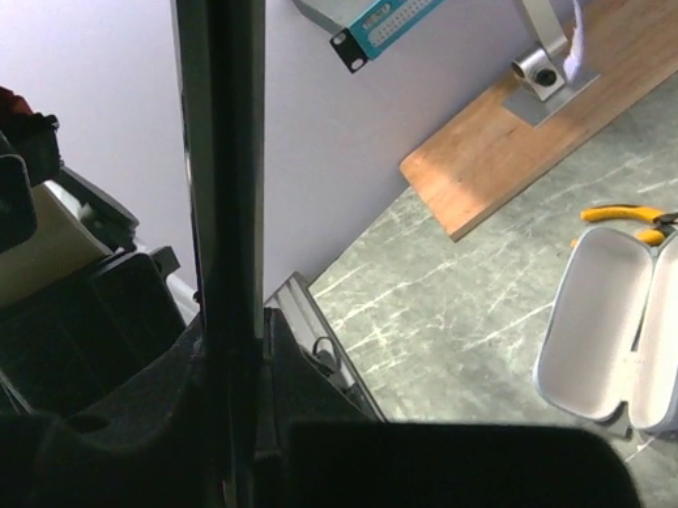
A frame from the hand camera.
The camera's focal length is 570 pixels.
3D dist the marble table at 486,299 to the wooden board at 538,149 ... 21.7 cm
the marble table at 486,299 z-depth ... 68.0 cm
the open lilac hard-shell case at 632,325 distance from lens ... 55.3 cm
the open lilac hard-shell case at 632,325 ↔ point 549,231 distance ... 16.0 cm
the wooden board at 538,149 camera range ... 75.4 cm
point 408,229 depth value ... 84.8 cm
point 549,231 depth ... 68.2 cm
